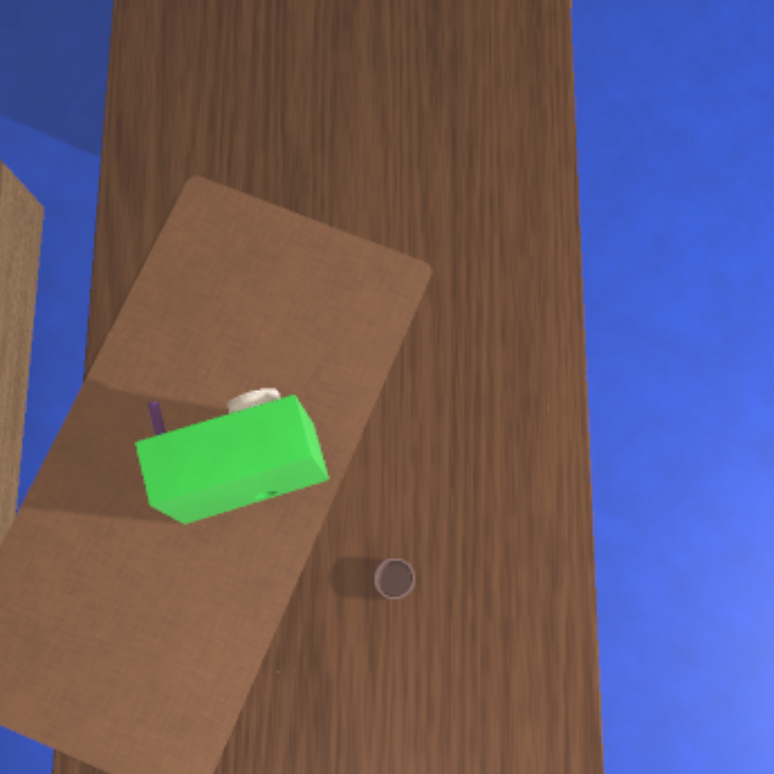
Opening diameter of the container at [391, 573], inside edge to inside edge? 1.3 inches.
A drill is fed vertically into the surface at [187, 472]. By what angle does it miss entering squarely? 0 degrees.
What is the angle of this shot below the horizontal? 76 degrees.
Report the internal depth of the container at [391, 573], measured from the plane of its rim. 0.8 inches.
